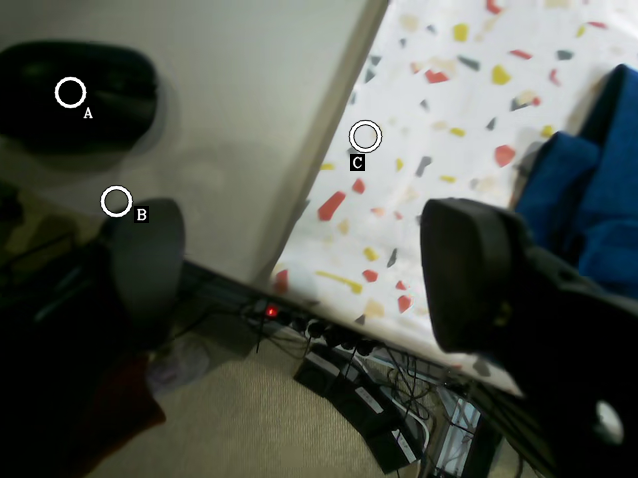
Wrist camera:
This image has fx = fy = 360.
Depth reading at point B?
Roughly 0.233 m.
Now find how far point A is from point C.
roughly 0.178 m
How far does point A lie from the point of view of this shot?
It's 0.210 m away.
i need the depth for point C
0.221 m or so.
